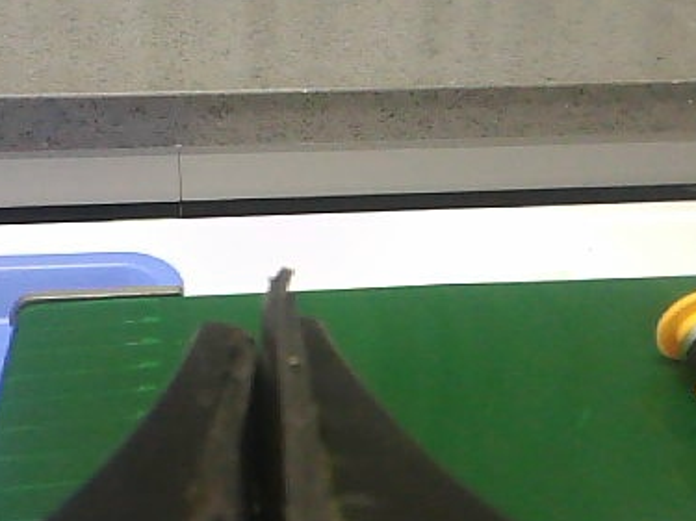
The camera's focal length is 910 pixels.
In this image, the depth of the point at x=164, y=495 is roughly 3.0 in.
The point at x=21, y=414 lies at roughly 14.3 in from the camera.
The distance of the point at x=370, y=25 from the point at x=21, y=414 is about 16.1 in.
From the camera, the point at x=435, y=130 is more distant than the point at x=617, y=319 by 6.3 in.
